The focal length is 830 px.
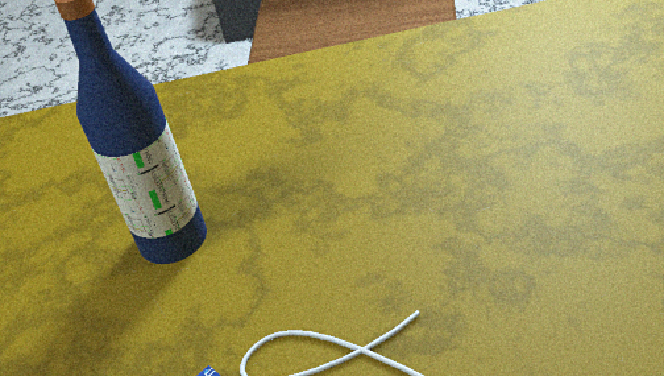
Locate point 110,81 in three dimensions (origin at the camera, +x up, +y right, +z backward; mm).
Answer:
(95, -197, -728)

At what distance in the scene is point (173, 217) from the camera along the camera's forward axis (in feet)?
2.718

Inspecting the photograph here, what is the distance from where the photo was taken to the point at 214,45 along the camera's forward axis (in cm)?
268.2

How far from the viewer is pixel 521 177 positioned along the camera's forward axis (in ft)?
2.868

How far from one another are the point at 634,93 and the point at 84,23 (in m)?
0.603

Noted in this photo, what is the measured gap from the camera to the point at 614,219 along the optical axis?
812 mm

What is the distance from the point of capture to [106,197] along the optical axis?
961mm

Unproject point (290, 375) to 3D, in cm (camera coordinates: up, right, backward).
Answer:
(-16.5, -3.7, -73.4)

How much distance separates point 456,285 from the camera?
0.783 m

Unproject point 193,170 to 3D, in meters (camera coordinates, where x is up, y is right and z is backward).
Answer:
(0.020, -0.163, -0.970)

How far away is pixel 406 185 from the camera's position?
2.931 ft

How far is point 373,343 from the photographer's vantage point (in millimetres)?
744

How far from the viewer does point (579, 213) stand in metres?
0.825
